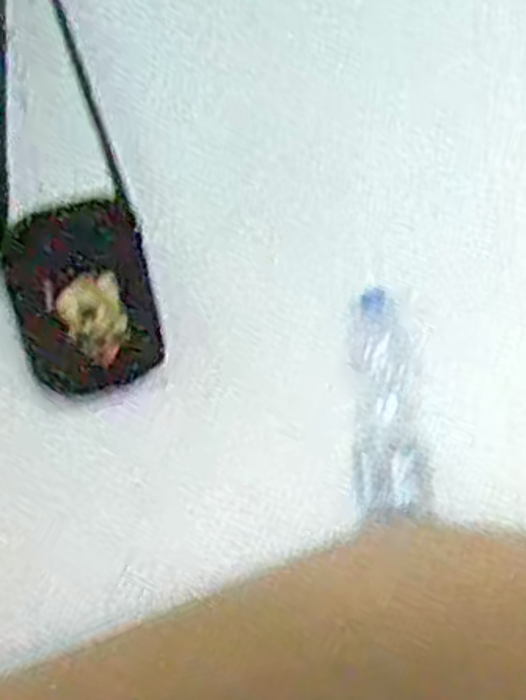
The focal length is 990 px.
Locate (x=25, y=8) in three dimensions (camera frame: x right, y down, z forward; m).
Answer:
(-0.243, -0.348, 1.061)

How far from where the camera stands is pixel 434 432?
4.453ft

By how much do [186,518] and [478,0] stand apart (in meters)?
0.747

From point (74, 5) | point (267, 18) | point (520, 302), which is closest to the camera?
point (74, 5)

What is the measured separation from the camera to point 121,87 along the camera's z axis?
111.7cm

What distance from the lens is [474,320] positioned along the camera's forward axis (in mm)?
1327

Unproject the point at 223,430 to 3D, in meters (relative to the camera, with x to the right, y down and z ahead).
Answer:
(-0.051, 0.106, 1.294)

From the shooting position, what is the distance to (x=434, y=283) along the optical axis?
1.337 m

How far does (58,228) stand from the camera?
3.533 feet

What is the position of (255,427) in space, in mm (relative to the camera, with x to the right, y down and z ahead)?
(-10, 104, 1313)

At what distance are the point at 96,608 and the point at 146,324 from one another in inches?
15.40

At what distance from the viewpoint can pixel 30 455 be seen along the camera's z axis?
109.2cm

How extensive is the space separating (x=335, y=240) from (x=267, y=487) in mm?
340

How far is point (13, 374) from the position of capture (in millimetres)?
1130

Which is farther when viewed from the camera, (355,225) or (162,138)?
(355,225)

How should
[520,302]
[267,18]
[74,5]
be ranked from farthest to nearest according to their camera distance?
[520,302]
[267,18]
[74,5]

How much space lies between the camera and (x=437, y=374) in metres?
1.350

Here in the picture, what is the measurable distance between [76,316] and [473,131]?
1.895 ft

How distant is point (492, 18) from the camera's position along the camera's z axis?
4.081ft

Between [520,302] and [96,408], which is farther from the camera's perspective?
[520,302]

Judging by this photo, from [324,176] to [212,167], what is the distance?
0.514 feet

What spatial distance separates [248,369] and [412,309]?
0.240m

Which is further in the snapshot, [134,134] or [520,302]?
[520,302]
